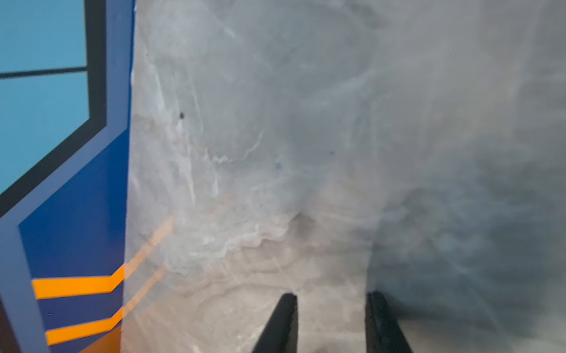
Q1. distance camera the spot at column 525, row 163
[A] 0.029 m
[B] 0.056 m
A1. [B] 0.056 m

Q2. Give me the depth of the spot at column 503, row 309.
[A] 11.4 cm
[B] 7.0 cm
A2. [B] 7.0 cm

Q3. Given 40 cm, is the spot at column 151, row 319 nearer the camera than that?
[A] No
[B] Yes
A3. [B] Yes

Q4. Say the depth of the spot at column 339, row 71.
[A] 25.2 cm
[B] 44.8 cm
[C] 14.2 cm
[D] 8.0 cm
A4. [D] 8.0 cm

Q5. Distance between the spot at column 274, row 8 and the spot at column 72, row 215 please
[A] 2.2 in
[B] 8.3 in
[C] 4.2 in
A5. [B] 8.3 in

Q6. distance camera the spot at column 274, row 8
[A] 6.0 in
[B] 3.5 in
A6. [B] 3.5 in

